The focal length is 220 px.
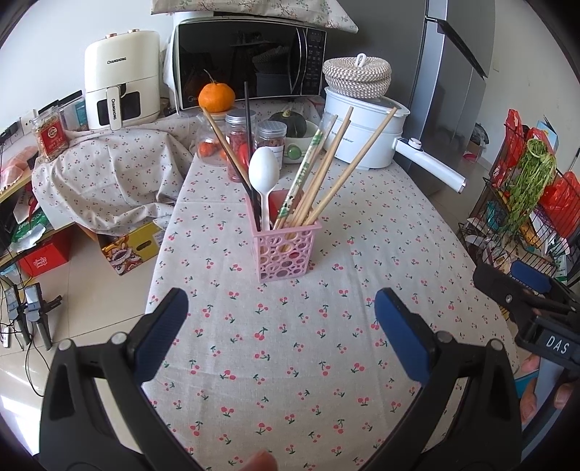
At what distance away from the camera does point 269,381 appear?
204 millimetres

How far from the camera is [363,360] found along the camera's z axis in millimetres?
223

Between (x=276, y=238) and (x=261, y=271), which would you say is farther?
(x=261, y=271)

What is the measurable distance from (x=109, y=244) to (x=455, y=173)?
94.8cm

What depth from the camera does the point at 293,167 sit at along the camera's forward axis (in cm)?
52.1

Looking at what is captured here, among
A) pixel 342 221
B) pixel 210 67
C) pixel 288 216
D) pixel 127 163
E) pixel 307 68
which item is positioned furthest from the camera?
pixel 307 68

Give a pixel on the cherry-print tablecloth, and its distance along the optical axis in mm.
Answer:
[290, 362], 223 mm

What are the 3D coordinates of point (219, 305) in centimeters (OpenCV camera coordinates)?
(-7.9, 10.2, 27.0)

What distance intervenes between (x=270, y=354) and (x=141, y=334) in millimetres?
200

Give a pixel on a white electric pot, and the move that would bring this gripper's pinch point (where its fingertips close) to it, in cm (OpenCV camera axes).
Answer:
[362, 133], offset (19.4, -25.5, 33.7)

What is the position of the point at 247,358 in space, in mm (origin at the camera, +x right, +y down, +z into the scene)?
(-38, 151, 222)

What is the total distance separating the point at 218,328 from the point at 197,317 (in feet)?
0.106

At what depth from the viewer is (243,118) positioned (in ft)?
1.195

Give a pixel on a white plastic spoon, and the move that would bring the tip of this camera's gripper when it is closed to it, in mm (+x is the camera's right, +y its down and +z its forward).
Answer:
(264, 168), offset (-17, -101, 112)

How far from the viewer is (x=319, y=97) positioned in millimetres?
791

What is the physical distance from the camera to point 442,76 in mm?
420

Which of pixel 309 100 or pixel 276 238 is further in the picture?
pixel 309 100

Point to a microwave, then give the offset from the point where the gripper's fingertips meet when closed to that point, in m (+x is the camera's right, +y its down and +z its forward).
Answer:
[246,58], offset (-0.090, -0.488, 0.337)

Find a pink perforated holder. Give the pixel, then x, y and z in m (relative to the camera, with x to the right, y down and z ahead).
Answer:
(286, 251), at (0.007, 0.029, 0.267)

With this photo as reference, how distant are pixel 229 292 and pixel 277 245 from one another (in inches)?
3.91

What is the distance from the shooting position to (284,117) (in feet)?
1.605

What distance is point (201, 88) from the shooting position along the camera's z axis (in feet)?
1.535
